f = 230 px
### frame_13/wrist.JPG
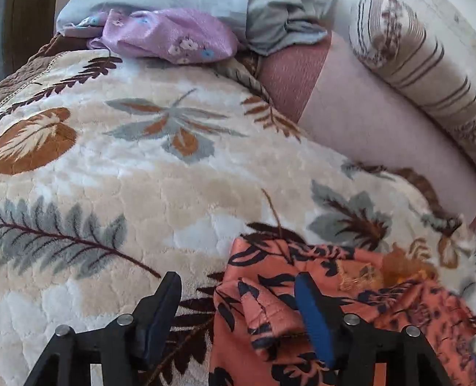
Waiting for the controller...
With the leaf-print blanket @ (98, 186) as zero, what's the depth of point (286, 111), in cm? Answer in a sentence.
Point (286, 111) is 21 cm farther back.

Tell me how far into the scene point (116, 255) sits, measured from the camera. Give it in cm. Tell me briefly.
Roughly 14 cm from the viewpoint.

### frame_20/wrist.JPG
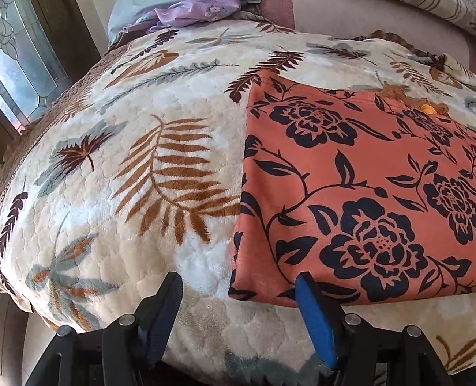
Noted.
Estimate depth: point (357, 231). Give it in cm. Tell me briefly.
13 cm from the camera.

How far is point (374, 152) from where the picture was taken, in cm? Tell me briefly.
Around 16 cm.

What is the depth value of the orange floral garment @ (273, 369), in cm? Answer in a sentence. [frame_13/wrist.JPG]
It's 10 cm away.

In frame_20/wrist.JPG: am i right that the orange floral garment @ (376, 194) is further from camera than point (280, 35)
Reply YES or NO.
NO.

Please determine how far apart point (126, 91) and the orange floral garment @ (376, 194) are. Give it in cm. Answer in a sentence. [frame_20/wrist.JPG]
I'd say 41 cm.

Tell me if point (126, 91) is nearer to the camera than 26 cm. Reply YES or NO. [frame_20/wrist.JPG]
NO.

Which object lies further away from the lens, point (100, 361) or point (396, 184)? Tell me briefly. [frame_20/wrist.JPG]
Farther: point (396, 184)

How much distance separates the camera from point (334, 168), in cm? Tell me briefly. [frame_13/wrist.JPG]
Maybe 31 cm.

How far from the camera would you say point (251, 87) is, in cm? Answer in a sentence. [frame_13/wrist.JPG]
It's about 35 cm away.

